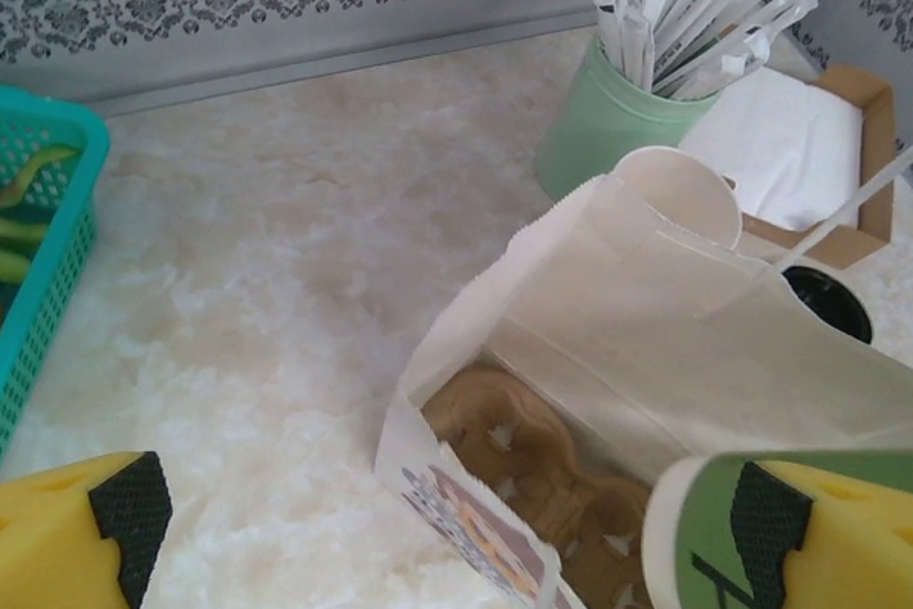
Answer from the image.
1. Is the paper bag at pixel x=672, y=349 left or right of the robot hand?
It's right for the paper bag at pixel x=672, y=349.
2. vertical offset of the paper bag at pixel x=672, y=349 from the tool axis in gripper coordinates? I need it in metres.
For the arm to point straight at the paper bag at pixel x=672, y=349, its up/down shift in the tool frame is 0.093 metres down.
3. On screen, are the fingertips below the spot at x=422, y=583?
No.
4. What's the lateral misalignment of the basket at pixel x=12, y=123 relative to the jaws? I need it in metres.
0.294 metres left to line up with the basket at pixel x=12, y=123.
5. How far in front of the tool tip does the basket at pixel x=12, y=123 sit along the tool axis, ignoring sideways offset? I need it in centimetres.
Close to 33.0 centimetres.
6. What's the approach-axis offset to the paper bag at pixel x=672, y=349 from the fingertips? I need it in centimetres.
It's 17.7 centimetres.
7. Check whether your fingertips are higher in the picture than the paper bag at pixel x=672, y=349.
No.
